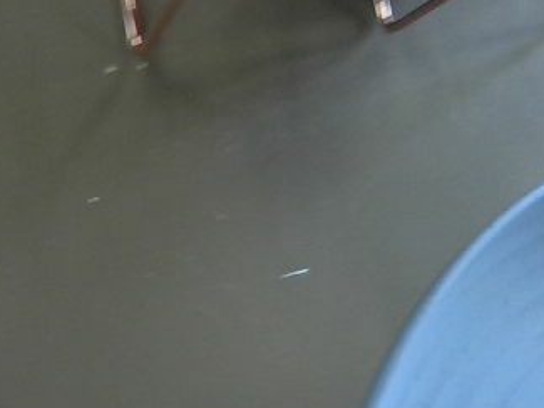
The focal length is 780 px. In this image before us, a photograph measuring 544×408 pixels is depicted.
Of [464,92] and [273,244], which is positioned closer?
[273,244]

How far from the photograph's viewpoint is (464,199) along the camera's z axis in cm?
28.7

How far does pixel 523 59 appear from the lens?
30.1 centimetres

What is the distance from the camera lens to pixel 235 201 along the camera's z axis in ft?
0.844

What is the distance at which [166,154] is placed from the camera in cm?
25.1

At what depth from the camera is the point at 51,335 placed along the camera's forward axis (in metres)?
0.233

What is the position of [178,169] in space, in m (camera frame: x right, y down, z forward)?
(-0.030, -0.011, 0.252)

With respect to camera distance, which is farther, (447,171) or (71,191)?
(447,171)

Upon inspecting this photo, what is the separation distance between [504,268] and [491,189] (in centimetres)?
10.7

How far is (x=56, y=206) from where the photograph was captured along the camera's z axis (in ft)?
0.780

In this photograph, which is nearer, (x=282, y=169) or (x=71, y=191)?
(x=71, y=191)

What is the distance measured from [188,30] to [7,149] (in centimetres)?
7.0

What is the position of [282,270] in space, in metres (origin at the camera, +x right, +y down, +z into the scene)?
(0.003, 0.022, 0.260)

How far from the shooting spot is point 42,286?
0.766ft

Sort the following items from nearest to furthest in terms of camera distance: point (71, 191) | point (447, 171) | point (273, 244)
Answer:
point (71, 191)
point (273, 244)
point (447, 171)

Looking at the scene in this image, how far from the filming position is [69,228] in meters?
0.238

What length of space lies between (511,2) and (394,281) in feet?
0.386

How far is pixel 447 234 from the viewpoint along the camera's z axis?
0.929ft

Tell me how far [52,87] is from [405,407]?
0.472 feet

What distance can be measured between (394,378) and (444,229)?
0.390 ft

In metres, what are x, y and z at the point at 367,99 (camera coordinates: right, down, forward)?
(0.034, -0.037, 0.278)

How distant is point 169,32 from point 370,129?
77mm

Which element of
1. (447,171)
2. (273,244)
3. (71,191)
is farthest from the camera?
(447,171)
